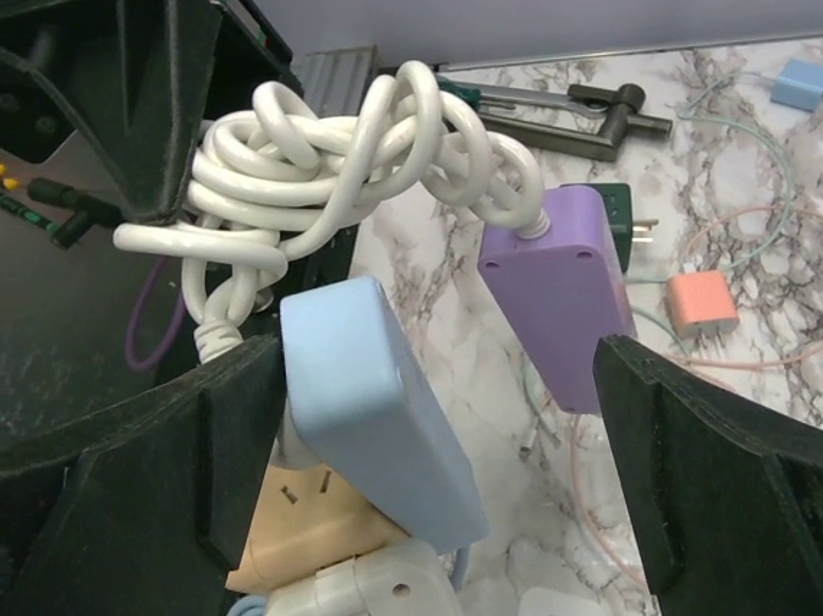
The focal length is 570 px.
To nudge the beige cube adapter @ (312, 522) with the gripper, which way should the gripper head, right or left, from the camera's view? left
If the gripper ignored the item closer to the image's top edge, which of the beige cube adapter or the light blue power strip would it pick? the beige cube adapter
